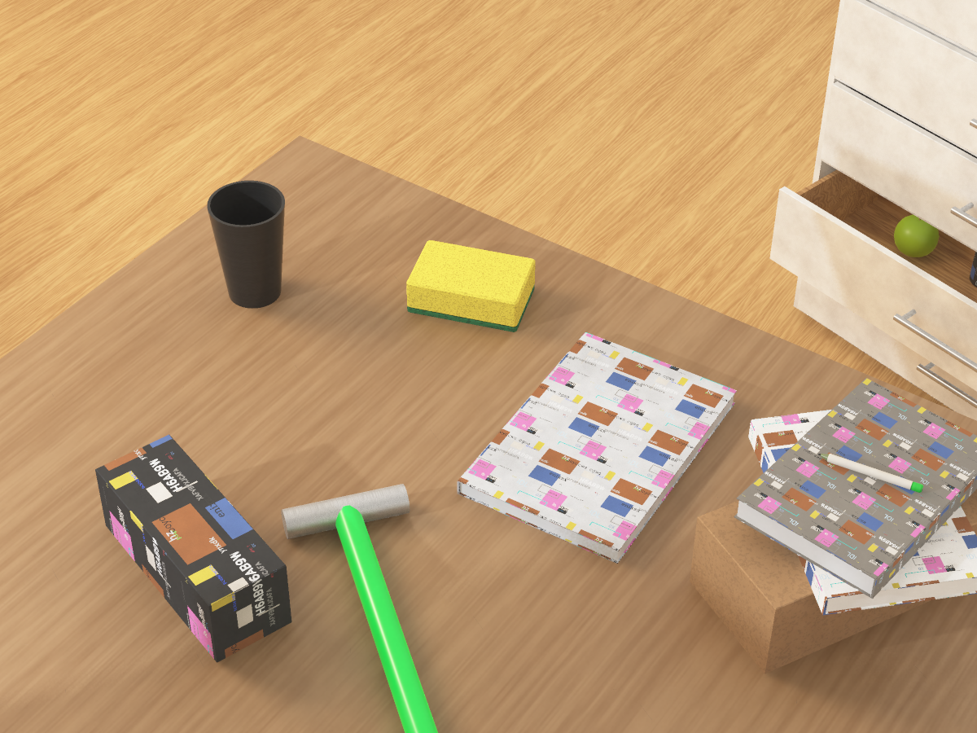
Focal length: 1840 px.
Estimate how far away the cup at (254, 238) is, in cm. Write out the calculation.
Physical size: about 12.6 cm
Opposite edges: (240, 180), (270, 303)
Apparent size = sqrt((270 - 240)^2 + (303 - 180)^2) = 127 px
Depth = focal length * physical size / apparent size = 1840 * 12.6 / 127 = 182.6 cm
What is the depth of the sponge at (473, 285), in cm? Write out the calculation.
Physical size: about 12.2 cm
Opposite edges: (410, 274), (530, 296)
Apparent size = sqrt((530 - 410)^2 + (296 - 274)^2) = 122 px
Depth = focal length * physical size / apparent size = 1840 * 12.2 / 122 = 184.0 cm
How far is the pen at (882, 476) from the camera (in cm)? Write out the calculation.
Physical size: about 8.7 cm
Opposite edges: (818, 454), (921, 489)
Apparent size = sqrt((921 - 818)^2 + (489 - 454)^2) = 109 px
Depth = focal length * physical size / apparent size = 1840 * 8.7 / 109 = 146.9 cm
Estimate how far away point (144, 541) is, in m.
1.545
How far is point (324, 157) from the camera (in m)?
2.048
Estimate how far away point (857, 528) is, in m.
1.463
